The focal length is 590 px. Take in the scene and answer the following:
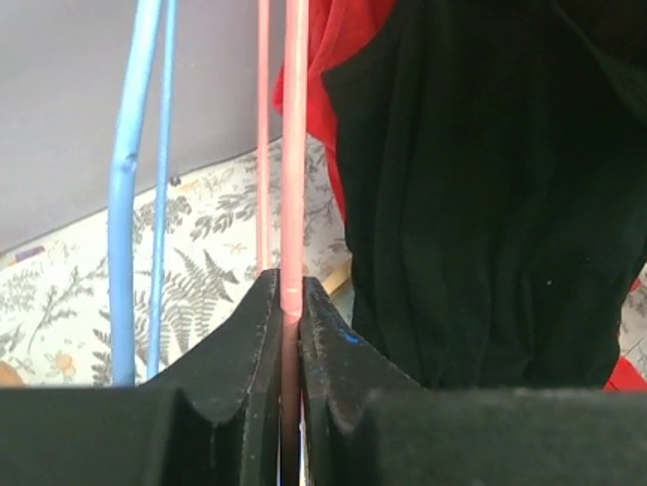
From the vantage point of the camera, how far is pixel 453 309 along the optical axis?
47.2cm

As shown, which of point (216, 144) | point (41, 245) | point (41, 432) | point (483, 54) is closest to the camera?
point (41, 432)

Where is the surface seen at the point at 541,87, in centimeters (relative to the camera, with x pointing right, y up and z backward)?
(13.7, 9.8, -37.1)

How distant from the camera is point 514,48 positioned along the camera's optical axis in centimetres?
35.7

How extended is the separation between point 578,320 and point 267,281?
36.9 centimetres

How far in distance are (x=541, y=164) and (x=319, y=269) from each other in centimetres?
23.3

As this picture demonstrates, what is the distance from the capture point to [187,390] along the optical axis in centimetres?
7.7

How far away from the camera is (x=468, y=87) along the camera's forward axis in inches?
14.90

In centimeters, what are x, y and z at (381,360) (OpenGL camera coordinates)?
(0.9, -1.8, -9.1)

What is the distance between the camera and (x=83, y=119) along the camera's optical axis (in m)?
0.47

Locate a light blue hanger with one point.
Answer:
[131, 150]

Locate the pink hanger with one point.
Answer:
(297, 75)

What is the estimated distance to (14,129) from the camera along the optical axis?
443 millimetres

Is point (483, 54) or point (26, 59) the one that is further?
point (26, 59)

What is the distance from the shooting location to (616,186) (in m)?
0.40

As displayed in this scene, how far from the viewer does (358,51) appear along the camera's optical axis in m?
0.40

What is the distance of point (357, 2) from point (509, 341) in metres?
0.28

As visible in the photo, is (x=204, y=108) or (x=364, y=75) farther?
(x=204, y=108)

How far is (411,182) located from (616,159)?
0.444ft
